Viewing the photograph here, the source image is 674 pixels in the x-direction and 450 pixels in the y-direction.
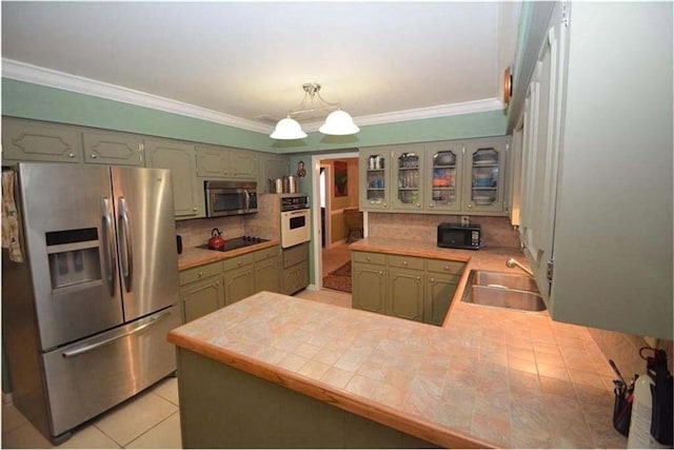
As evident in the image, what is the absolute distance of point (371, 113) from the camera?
11.6 feet

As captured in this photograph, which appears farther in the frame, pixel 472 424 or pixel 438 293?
pixel 438 293

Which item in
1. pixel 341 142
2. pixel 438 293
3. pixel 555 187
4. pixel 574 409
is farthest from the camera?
pixel 341 142

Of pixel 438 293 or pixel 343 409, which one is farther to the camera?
pixel 438 293

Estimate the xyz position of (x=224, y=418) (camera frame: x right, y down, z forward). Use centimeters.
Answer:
(-52, 90, 143)

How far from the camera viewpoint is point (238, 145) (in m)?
3.70

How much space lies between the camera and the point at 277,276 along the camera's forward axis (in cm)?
404

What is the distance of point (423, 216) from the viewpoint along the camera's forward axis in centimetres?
381

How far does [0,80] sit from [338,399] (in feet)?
9.13

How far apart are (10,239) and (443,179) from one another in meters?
3.59

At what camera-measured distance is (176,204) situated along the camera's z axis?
10.1 ft

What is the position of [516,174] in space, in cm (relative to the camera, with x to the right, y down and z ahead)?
(125, -35, 214)

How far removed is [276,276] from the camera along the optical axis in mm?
4016

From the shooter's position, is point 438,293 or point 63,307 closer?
point 63,307

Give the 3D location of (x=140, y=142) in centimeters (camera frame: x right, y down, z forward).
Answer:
(-177, -74, 276)

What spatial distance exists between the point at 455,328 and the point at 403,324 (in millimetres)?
250

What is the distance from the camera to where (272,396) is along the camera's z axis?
1267 mm

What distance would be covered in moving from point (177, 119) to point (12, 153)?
1.28m

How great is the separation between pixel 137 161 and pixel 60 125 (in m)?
0.57

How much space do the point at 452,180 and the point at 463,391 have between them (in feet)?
8.93

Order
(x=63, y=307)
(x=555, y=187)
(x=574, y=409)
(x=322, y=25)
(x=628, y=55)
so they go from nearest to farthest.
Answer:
1. (x=628, y=55)
2. (x=555, y=187)
3. (x=574, y=409)
4. (x=322, y=25)
5. (x=63, y=307)

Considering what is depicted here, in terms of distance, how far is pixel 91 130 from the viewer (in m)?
2.41

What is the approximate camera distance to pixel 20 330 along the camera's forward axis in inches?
79.2
